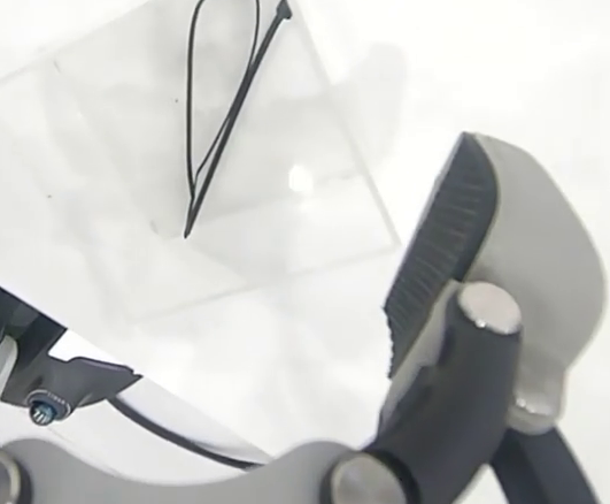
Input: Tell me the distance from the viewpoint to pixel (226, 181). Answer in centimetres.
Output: Pixel (226, 181) sits about 19 centimetres away.
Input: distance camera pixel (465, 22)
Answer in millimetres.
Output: Pixel (465, 22) sits about 158 millimetres away.
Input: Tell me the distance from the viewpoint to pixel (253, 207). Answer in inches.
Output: I'd estimate 8 inches.
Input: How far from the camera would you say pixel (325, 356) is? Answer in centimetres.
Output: 24 centimetres from the camera.
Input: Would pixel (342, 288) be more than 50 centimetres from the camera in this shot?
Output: No
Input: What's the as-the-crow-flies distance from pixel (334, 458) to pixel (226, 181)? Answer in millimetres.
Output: Roughly 130 millimetres in a straight line.
